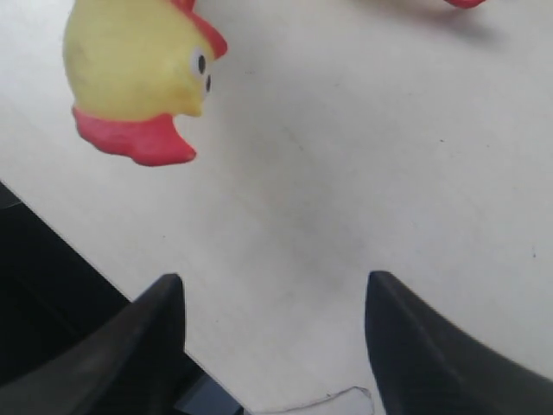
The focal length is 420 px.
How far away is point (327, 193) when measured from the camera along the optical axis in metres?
0.288

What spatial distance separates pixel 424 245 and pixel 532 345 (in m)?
0.091

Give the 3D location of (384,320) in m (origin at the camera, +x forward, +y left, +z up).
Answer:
(0.102, -0.026, -0.031)

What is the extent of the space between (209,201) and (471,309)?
7.29 inches

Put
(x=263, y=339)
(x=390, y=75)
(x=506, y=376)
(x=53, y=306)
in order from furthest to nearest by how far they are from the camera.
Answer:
(x=53, y=306), (x=390, y=75), (x=263, y=339), (x=506, y=376)

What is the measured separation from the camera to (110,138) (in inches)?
5.42

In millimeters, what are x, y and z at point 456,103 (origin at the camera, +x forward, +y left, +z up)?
(294, -124, 59)

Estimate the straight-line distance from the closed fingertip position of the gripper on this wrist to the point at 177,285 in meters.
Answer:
0.028

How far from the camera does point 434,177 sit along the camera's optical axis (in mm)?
288

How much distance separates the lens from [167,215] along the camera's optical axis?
11.38 inches

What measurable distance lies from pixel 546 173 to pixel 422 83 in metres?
0.102

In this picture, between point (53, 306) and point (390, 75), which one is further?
point (53, 306)

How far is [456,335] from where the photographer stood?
83 mm

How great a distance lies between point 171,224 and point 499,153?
226mm

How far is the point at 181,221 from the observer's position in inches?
11.35

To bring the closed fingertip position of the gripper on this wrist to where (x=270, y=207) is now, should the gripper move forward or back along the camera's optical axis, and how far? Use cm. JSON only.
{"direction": "forward", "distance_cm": 16.8}

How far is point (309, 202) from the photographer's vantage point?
11.33 inches

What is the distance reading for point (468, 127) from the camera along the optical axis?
292mm

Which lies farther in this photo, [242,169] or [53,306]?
[53,306]

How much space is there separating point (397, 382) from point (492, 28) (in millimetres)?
286

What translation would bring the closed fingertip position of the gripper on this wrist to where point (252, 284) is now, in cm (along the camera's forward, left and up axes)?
(16.2, 1.5, -3.1)

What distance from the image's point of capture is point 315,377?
27.4 centimetres

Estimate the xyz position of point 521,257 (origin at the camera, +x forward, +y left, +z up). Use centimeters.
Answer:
(28.0, -16.0, -4.4)

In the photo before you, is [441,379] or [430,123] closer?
[441,379]

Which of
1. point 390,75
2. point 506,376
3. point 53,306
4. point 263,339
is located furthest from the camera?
point 53,306

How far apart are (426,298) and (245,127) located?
16.5cm

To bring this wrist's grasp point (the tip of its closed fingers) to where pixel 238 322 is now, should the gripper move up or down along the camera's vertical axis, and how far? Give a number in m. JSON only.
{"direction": "down", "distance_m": 0.055}
